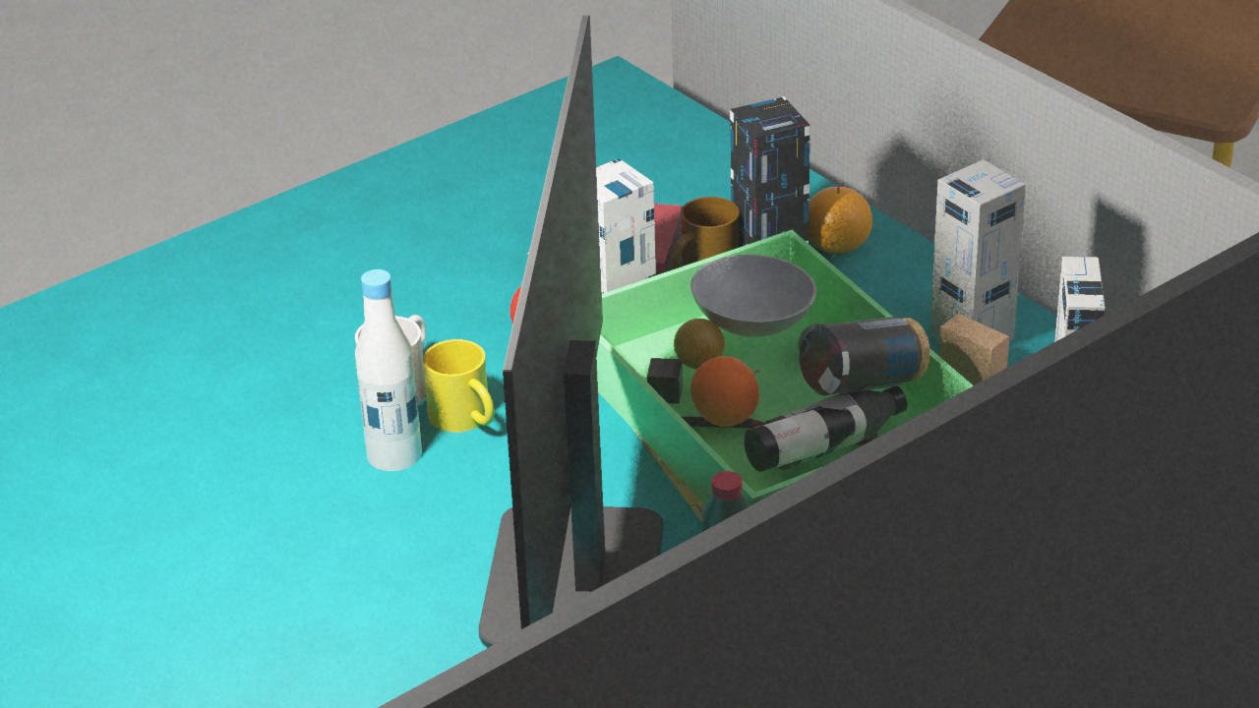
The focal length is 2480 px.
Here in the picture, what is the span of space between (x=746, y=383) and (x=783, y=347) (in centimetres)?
18.7

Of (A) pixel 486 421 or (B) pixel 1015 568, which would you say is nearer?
(B) pixel 1015 568

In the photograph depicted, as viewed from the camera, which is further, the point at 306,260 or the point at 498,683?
the point at 306,260

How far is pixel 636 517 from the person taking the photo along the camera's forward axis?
2.58 meters

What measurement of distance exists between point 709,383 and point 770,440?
0.13 meters

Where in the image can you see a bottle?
(802, 436)

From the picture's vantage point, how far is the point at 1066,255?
298.4 centimetres

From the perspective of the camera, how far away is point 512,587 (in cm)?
249.9

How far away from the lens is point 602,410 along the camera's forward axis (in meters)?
2.75

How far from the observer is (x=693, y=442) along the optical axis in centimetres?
258.7

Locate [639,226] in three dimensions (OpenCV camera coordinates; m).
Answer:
(0.012, -0.144, 2.805)

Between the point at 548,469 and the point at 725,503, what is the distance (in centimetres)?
24.4

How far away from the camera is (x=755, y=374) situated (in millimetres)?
2793

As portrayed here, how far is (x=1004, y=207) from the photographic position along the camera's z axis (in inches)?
106.81

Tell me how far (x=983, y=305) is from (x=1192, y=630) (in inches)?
21.97

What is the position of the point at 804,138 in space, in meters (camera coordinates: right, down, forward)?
(0.201, -0.248, 2.854)

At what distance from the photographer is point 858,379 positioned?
102.99 inches

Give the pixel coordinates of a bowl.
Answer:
(752, 294)

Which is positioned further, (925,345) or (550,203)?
(925,345)
